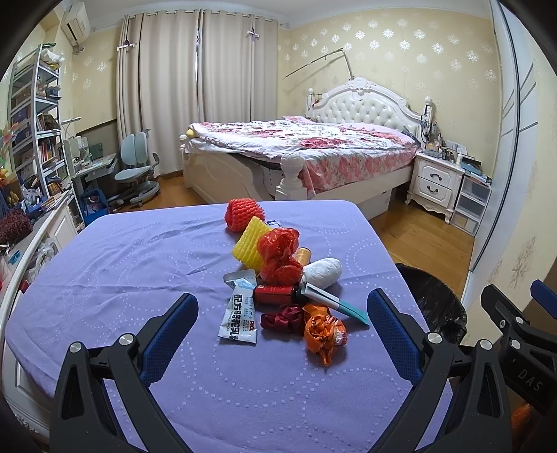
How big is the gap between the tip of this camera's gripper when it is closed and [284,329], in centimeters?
11.1

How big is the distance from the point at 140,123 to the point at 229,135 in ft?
5.752

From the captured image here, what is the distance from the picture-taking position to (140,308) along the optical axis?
0.239m

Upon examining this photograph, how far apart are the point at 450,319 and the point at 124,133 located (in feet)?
10.391

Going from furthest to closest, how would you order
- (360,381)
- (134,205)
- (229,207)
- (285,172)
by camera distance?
(134,205) → (285,172) → (229,207) → (360,381)

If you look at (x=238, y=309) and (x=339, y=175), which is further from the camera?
(x=339, y=175)

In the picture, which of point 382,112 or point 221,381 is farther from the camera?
point 382,112

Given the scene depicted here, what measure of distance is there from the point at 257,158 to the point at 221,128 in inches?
44.32

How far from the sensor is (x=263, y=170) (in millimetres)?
1068

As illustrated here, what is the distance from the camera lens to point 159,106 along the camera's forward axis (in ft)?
6.753

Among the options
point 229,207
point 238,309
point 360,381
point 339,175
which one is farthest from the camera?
point 339,175

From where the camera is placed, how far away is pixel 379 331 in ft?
0.306

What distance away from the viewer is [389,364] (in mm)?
175

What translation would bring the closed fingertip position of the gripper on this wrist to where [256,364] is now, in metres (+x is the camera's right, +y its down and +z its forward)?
(-0.025, 0.100, 0.060)

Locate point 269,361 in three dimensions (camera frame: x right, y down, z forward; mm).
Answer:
(-11, 132, 193)

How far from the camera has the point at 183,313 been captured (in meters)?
0.094

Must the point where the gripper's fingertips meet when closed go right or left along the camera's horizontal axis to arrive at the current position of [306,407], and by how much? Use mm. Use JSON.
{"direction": "right", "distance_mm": 25}

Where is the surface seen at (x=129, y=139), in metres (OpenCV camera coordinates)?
(-1.726, -1.090, 1.820)

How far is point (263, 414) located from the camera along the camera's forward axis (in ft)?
0.471

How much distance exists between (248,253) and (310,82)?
342.2cm

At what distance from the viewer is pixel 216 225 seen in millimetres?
424

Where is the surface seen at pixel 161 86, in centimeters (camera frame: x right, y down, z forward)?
(-152.1, -189.3, 192.4)

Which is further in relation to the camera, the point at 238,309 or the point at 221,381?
the point at 238,309

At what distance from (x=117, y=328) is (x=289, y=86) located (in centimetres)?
386.7

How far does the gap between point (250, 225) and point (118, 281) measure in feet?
0.811

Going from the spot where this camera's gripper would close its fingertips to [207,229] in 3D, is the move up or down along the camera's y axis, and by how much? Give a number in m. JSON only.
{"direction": "up", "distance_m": 0.045}

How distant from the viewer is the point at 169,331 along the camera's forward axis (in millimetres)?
78
